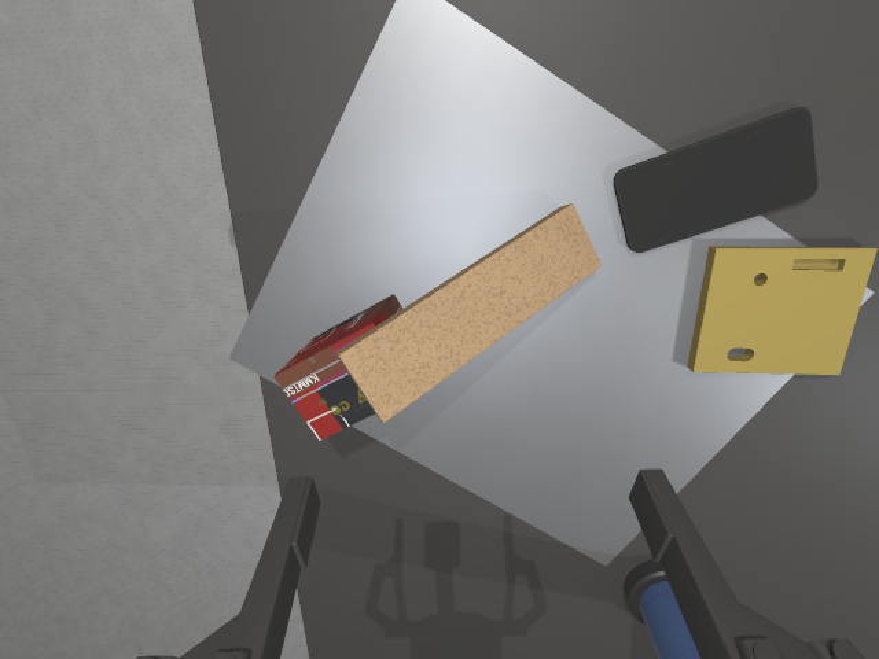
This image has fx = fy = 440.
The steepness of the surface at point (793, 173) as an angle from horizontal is 0 degrees.
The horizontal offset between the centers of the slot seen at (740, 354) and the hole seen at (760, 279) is 7 cm.
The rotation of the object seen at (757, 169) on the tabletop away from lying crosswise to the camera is 20 degrees.
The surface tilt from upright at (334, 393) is 90 degrees.
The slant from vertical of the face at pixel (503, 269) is 61 degrees.
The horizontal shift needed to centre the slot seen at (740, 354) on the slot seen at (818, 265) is 10 cm.
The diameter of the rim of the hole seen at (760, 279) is 1 cm.
